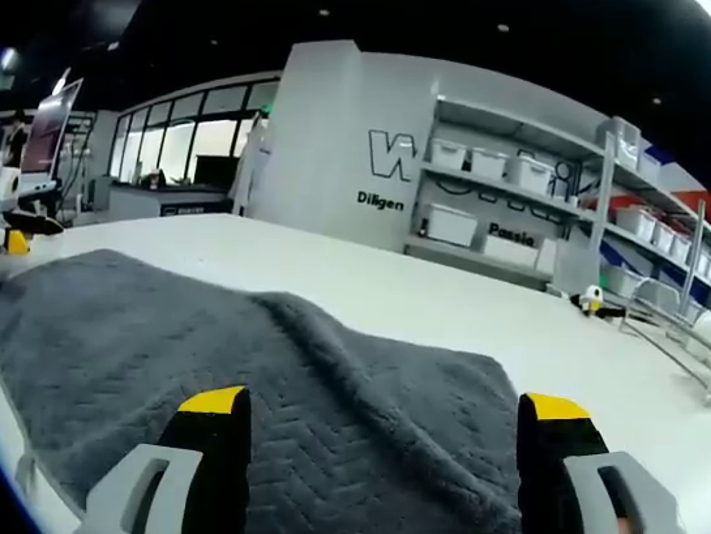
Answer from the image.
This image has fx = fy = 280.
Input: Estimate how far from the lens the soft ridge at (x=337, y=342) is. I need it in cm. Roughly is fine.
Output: 25 cm.
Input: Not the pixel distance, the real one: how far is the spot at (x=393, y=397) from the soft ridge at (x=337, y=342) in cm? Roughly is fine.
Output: 8 cm.
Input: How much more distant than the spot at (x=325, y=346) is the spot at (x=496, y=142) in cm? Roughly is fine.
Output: 193 cm.
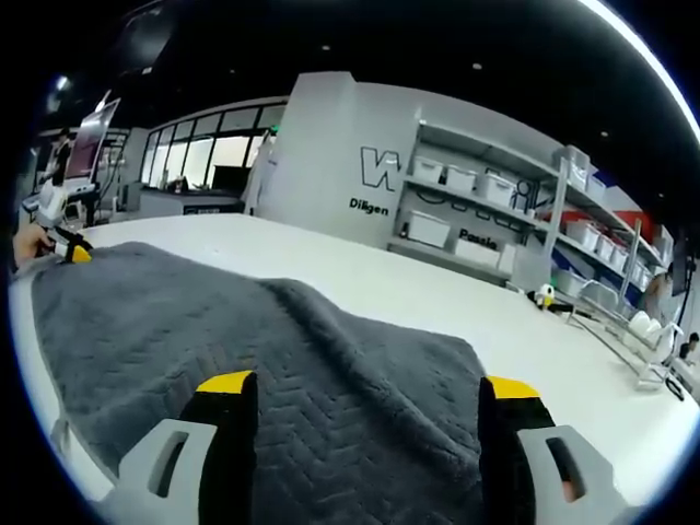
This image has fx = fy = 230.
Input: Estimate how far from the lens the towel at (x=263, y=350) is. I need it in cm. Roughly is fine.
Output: 20 cm.
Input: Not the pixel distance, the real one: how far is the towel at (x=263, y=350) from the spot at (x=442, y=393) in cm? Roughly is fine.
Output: 18 cm.
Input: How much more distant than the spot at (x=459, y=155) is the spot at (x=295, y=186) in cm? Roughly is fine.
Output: 35 cm.
